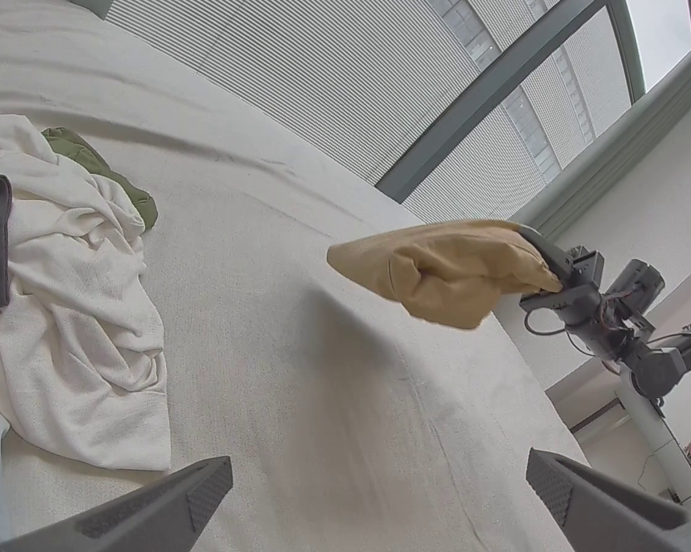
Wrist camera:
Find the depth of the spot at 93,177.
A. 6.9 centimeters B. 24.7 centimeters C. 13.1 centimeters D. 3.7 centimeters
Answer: B.
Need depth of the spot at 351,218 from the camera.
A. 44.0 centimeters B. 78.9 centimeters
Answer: B.
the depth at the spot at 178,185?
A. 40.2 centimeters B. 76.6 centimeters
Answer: A.
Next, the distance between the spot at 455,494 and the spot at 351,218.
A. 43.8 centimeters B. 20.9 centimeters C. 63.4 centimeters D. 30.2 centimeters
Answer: C.
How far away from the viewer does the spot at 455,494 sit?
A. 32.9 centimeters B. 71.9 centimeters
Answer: A.
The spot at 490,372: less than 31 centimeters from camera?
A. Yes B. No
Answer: B.
